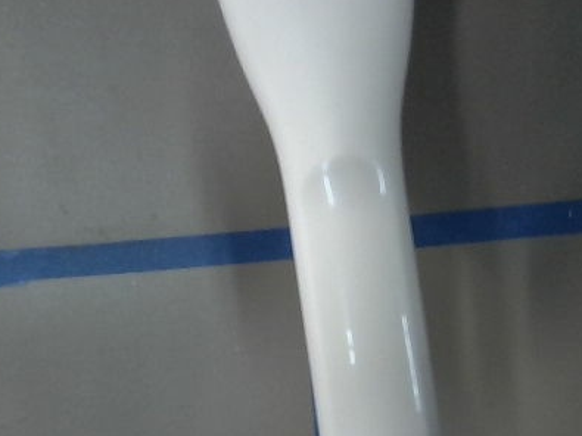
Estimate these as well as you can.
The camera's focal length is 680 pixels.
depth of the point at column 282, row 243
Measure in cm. About 19.2 cm.
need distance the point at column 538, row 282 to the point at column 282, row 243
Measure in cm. roughly 7.5 cm
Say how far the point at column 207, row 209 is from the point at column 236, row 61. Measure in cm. Looks like 4.1 cm.
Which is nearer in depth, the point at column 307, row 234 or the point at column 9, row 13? The point at column 307, row 234 is the nearer one.
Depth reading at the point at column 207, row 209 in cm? Looks like 18.9 cm.
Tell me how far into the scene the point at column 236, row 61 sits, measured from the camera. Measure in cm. Estimated at 17.6 cm.
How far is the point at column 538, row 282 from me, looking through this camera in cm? That's 19.8 cm.
